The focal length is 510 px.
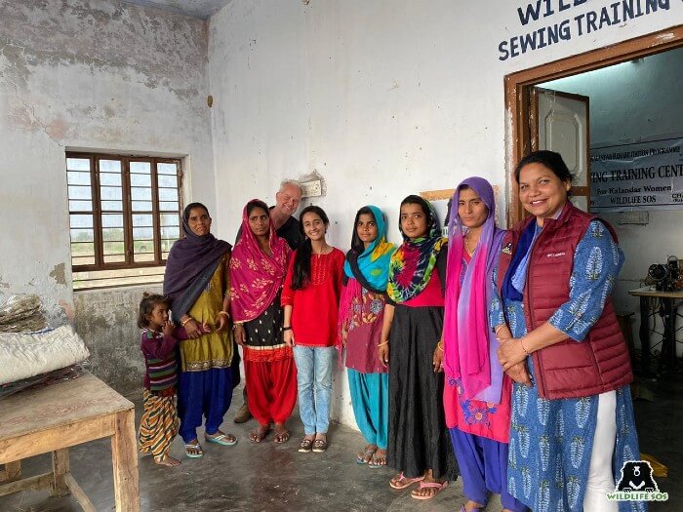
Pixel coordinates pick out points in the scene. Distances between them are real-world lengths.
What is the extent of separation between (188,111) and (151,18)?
85cm

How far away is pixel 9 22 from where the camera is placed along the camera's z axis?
3891 mm

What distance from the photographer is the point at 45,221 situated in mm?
4047

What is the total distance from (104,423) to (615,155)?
195 inches

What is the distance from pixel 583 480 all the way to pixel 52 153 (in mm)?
4190

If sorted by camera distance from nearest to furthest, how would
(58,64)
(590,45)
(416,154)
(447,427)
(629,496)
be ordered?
(629,496), (590,45), (447,427), (416,154), (58,64)

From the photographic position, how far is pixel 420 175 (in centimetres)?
288

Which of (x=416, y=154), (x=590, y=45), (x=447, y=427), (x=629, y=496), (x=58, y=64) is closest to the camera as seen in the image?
(x=629, y=496)

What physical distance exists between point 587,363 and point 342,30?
2562 millimetres

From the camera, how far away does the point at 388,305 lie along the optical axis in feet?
8.66

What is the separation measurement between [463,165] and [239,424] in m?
2.36

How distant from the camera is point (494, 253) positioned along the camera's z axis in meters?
2.11

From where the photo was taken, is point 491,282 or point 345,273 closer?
point 491,282

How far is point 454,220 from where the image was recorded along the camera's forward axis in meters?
2.28

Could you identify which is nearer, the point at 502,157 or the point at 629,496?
the point at 629,496

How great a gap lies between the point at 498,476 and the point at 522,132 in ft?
5.04

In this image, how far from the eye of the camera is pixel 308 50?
360 cm

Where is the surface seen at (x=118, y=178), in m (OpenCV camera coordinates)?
(-1.98, -0.68, 4.55)

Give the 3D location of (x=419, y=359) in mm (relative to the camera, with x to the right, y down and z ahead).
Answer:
(380, 506, 2512)

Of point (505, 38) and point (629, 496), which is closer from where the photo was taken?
point (629, 496)

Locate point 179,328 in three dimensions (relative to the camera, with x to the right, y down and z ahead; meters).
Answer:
(-0.98, 0.44, 3.10)

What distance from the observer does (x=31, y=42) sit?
3982mm

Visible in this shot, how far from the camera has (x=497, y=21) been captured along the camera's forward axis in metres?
2.40
